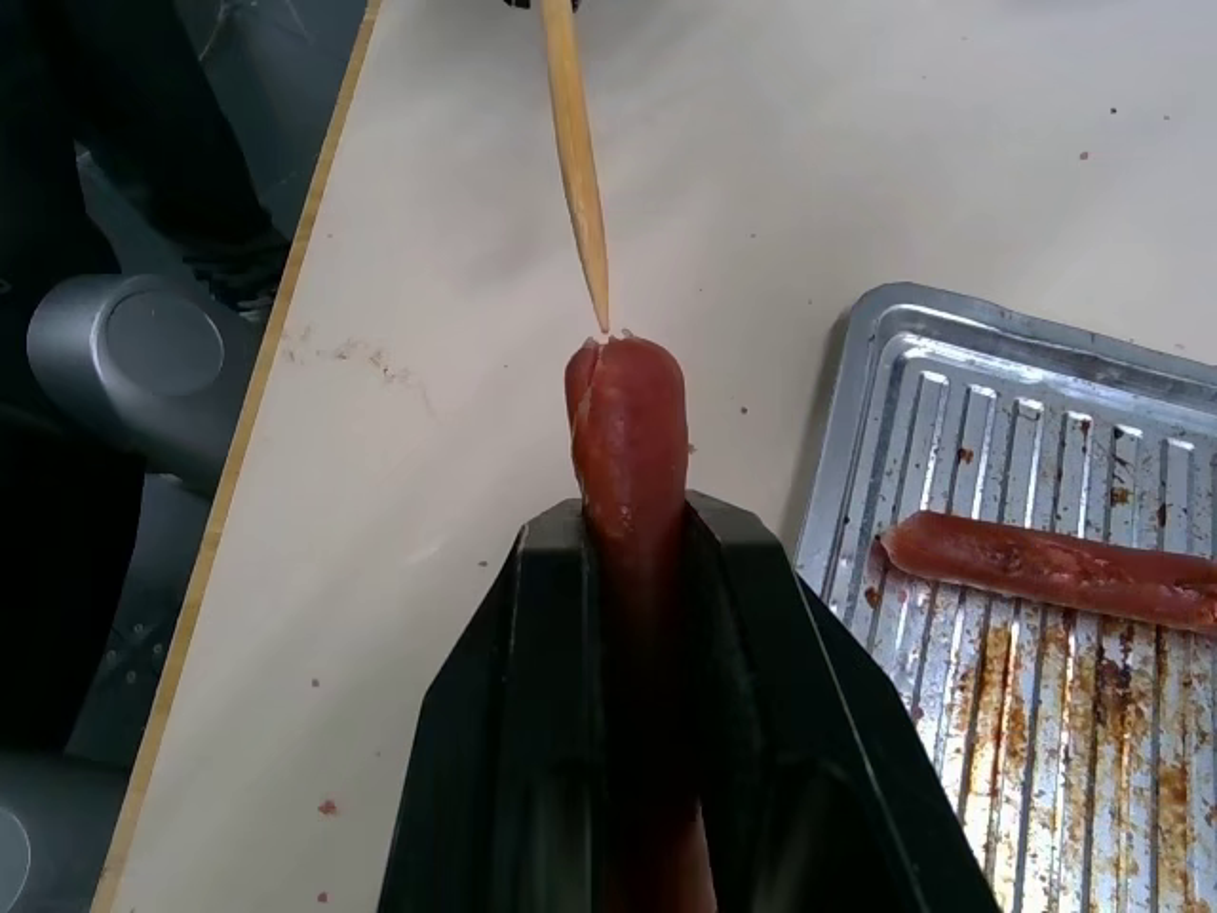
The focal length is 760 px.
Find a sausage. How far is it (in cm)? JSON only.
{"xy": [1160, 588], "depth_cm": 17.1}
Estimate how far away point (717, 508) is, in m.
0.090
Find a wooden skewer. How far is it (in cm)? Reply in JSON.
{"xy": [573, 128], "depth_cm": 11.0}
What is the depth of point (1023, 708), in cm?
17.5
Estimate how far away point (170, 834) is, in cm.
17.4
